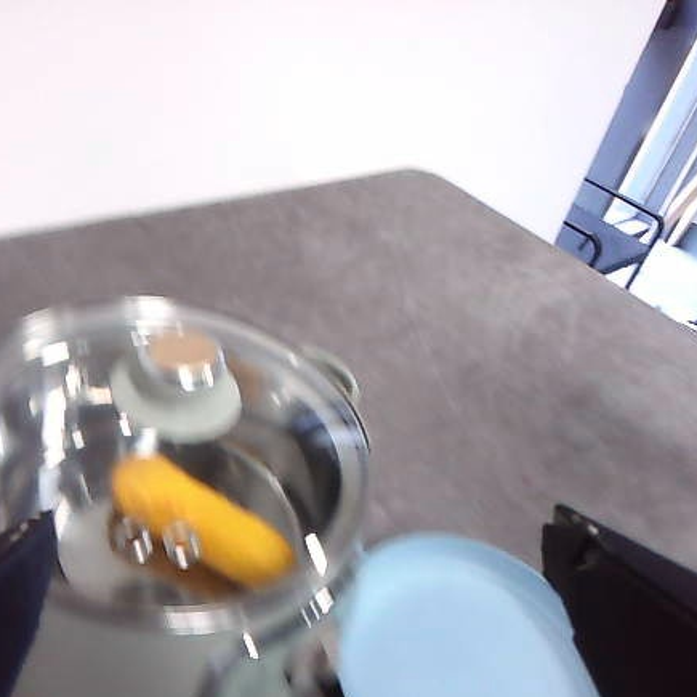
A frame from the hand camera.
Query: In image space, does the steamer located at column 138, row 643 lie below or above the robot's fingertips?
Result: below
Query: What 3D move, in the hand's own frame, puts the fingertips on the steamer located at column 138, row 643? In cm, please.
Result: left 7.6; down 15.9; forward 16.0
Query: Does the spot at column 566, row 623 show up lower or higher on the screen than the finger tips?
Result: lower
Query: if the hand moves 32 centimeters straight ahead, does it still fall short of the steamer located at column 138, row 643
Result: no
